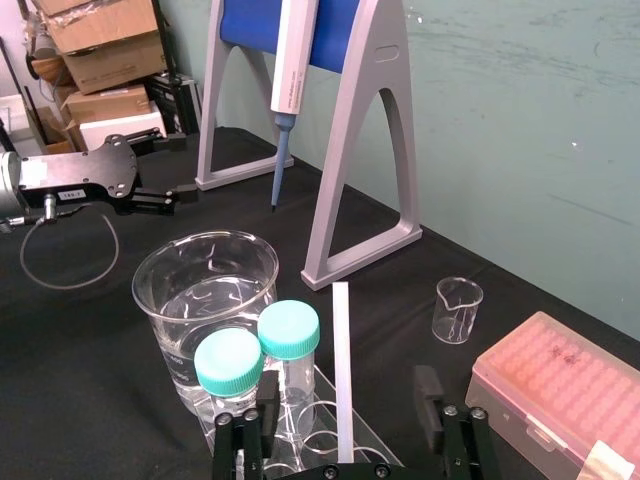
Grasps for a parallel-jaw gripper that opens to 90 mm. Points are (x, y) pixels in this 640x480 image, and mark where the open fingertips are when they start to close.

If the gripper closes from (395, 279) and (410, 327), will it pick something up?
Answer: No

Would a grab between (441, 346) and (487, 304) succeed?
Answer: Yes

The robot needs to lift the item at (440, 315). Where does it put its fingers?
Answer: [[420, 306], [487, 325]]

